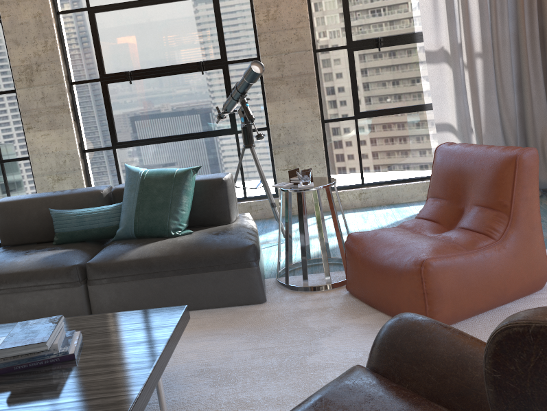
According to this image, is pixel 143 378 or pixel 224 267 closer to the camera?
pixel 143 378

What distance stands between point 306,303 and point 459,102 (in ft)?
8.33

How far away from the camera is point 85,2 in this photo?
5.37 meters

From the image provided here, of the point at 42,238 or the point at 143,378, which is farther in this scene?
the point at 42,238

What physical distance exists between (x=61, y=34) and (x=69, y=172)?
1.25 meters

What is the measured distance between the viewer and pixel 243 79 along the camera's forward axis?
4.64m

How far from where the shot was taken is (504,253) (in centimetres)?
303

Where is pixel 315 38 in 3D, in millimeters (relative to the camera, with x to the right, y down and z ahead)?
(368, -1464, 5301)

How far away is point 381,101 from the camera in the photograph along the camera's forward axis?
17.7ft

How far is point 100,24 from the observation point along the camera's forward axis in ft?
17.7

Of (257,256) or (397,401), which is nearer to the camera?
(397,401)

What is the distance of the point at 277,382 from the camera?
8.61 feet

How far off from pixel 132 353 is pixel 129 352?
0.02 metres

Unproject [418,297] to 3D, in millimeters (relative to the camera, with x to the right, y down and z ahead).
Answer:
(689, 438, 2901)

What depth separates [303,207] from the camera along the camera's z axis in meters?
3.98

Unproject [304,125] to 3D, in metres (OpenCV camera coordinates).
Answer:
(0.28, -0.71, 5.41)

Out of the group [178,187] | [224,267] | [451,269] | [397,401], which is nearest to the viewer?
[397,401]

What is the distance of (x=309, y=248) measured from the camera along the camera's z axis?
13.4 feet

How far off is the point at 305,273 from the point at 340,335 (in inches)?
27.7

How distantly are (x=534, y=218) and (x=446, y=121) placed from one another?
2.25 metres

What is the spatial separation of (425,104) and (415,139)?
1.06 ft

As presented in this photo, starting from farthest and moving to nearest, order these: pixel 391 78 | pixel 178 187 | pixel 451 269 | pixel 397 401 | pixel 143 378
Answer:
pixel 391 78 > pixel 178 187 > pixel 451 269 > pixel 143 378 > pixel 397 401

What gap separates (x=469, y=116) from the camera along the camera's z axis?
203 inches
